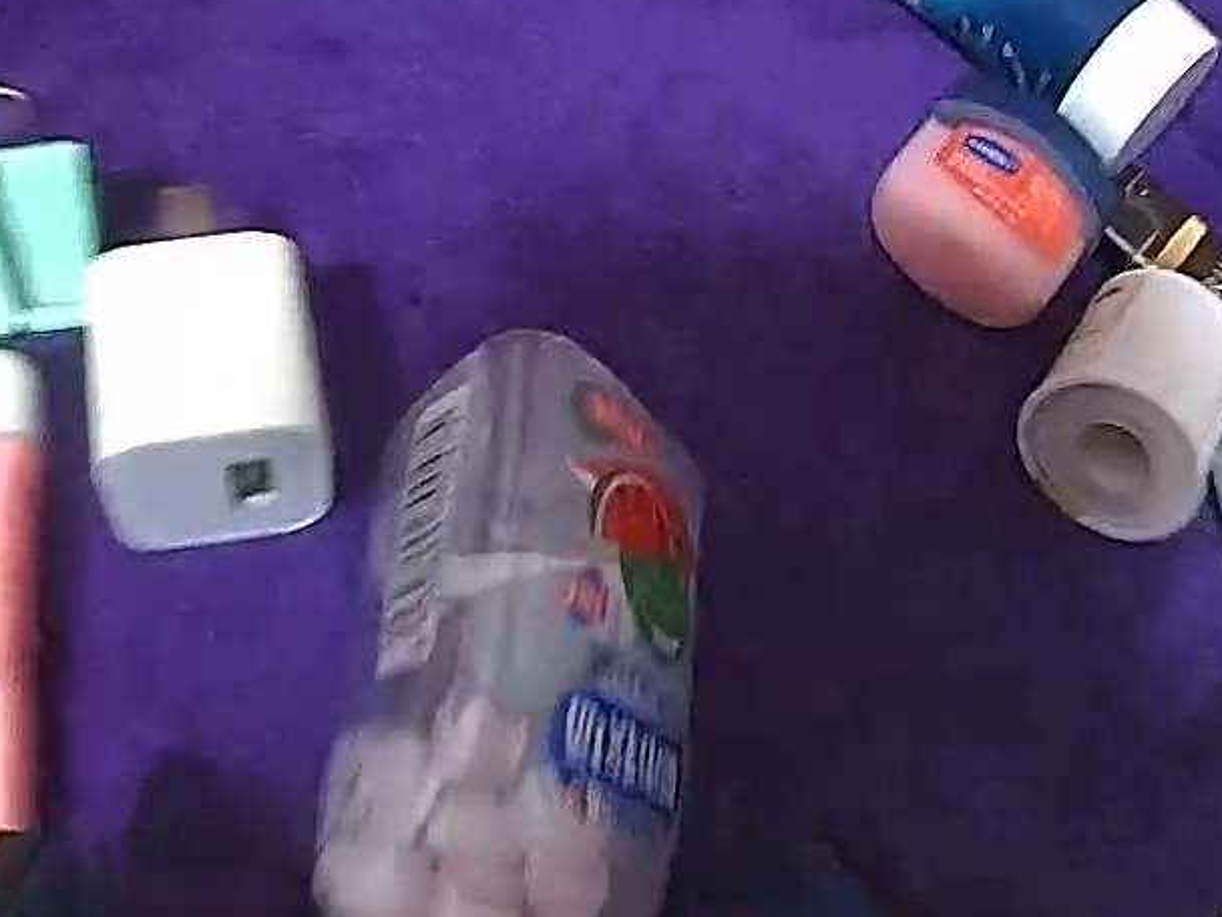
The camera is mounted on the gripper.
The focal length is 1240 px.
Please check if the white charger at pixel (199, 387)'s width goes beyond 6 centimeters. No
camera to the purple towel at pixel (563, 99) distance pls 19.6 centimeters
